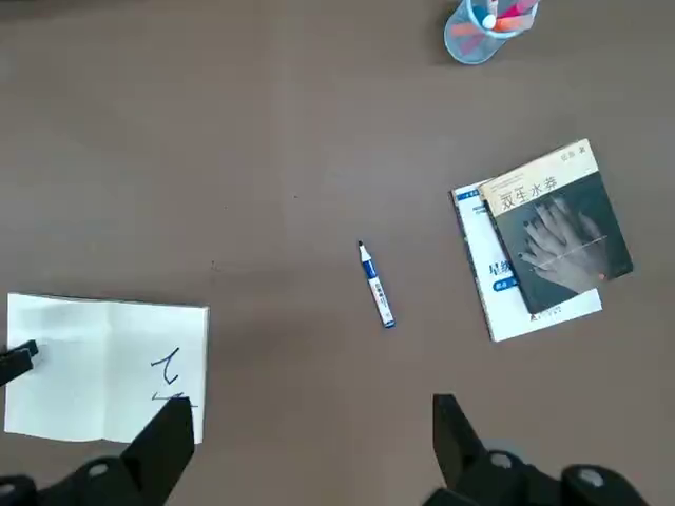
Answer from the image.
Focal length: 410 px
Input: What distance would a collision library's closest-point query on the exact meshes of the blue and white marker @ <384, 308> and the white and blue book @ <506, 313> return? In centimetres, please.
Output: 13.1
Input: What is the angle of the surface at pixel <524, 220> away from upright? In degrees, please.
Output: 86
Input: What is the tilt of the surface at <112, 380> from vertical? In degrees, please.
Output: 89
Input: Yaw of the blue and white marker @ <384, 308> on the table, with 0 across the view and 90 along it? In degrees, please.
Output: 71
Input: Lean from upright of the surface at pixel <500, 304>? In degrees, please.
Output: 89
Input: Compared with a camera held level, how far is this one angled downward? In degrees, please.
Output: 86
